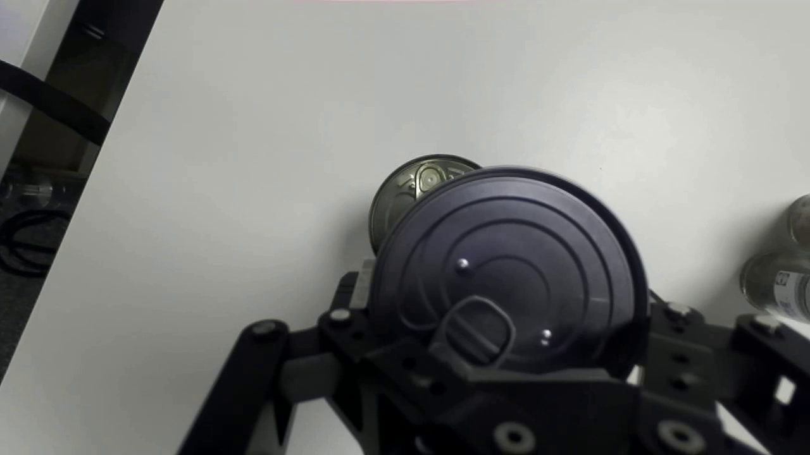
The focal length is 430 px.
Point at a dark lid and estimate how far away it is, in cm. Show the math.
Pixel: (507, 250)
Opposite edges: (378, 255), (645, 282)
Span in the image = sqrt((645 - 378)^2 + (282 - 255)^2) = 268 px
Physical span ≈ 8.1 cm
Depth = focal length * physical span / span in the image = 430 * 8.1 / 268 = 13.0 cm
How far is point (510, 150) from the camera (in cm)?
32.4
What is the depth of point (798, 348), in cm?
10.7
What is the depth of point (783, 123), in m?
0.305
